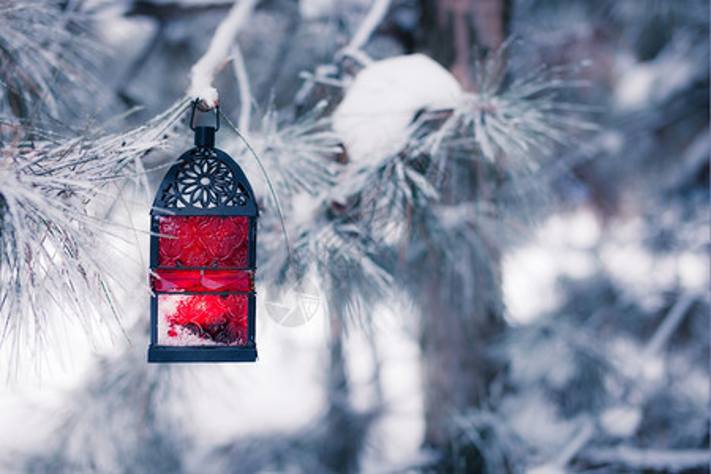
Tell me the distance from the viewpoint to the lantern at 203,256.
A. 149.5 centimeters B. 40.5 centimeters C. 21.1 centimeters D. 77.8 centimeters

D

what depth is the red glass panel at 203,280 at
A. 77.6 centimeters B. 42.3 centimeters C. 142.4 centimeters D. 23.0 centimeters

A

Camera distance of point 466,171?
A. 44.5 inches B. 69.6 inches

A

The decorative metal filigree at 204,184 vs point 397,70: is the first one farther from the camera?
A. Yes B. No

B

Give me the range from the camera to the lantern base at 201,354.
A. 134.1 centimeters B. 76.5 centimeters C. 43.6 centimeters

B

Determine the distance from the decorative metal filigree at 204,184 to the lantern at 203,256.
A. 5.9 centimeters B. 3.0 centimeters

A

